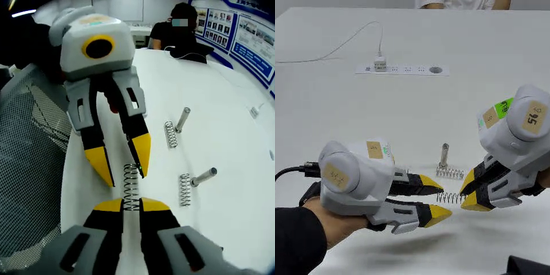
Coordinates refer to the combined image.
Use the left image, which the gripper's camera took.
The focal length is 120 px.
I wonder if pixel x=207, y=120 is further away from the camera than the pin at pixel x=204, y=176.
Yep
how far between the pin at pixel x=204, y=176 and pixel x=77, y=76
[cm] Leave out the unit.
19.9
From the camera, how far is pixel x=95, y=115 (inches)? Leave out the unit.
4.9
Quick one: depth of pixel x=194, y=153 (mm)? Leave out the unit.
206
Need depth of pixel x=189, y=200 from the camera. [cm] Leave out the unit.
15.3
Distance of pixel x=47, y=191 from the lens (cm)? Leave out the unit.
15.7
